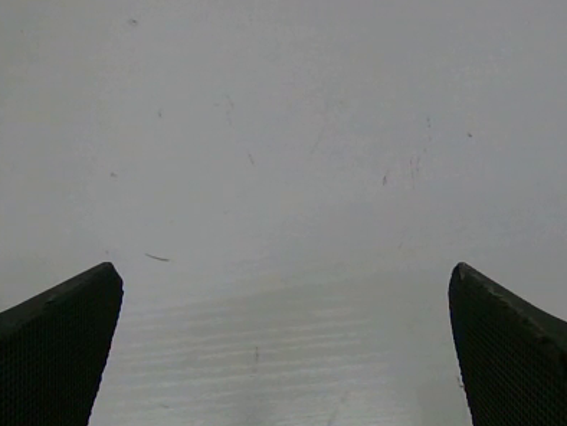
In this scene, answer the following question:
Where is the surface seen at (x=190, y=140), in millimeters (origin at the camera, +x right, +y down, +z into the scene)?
(-49, -38, 301)

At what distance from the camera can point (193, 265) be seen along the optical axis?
0.865ft

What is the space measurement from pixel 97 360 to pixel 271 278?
128 mm

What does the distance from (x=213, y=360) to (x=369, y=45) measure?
0.631ft

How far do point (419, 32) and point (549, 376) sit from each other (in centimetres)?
26.8

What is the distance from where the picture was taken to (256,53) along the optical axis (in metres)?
0.327

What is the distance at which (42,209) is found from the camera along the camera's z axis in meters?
0.292

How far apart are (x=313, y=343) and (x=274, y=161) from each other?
0.314 ft

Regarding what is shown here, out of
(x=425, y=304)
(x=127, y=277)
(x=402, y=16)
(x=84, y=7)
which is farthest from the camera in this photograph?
(x=84, y=7)

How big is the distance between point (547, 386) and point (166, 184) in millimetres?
230

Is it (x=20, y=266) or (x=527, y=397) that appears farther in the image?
(x=20, y=266)

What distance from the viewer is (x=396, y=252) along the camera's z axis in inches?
9.94

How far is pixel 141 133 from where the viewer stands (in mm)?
309

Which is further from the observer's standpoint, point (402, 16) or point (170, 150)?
point (402, 16)

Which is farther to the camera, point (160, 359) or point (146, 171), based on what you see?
point (146, 171)

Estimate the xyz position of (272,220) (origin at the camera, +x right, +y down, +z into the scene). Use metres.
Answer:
(-0.005, 0.004, 0.270)

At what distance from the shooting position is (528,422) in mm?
93

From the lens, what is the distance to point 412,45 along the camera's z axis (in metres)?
0.314

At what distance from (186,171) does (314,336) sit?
10.9 cm

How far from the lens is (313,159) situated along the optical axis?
0.284 meters

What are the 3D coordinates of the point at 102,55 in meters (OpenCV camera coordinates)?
(-0.109, -0.096, 0.345)

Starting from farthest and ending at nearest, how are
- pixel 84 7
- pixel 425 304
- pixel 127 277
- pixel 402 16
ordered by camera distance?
pixel 84 7 > pixel 402 16 > pixel 127 277 > pixel 425 304

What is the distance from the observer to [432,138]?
28.0cm
